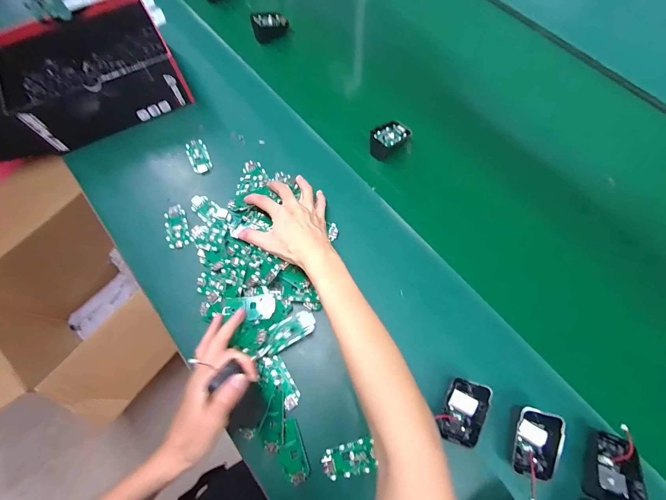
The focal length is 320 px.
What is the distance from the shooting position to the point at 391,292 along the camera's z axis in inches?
17.20

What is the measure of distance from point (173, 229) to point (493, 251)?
2.385 ft

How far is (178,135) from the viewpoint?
20.87 inches

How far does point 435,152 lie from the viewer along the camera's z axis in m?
0.906

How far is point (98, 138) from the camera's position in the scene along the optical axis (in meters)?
0.527

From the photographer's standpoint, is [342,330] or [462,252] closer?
[342,330]

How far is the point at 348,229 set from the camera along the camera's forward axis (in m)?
0.462

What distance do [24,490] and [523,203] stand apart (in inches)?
67.95

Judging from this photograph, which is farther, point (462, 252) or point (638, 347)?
point (462, 252)

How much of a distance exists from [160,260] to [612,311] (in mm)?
780

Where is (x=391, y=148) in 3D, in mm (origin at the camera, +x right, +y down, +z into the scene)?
(90, -157, 490)

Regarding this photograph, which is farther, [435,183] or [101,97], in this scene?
[435,183]

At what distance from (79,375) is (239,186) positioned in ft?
2.128

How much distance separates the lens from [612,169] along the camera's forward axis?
62.6 centimetres

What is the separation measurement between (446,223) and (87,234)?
1.102 meters

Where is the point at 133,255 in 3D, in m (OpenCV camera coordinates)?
(-0.295, 0.009, 0.468)

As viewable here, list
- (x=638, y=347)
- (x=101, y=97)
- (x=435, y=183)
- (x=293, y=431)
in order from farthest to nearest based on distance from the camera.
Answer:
(x=435, y=183), (x=638, y=347), (x=101, y=97), (x=293, y=431)

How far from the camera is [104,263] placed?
1.097m

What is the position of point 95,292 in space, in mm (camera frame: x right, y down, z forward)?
(-842, 151, 1122)

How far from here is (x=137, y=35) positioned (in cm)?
58.4

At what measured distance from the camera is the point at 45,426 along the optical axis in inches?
43.19

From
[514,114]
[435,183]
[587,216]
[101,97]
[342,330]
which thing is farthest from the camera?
[435,183]

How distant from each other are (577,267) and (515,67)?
469 mm
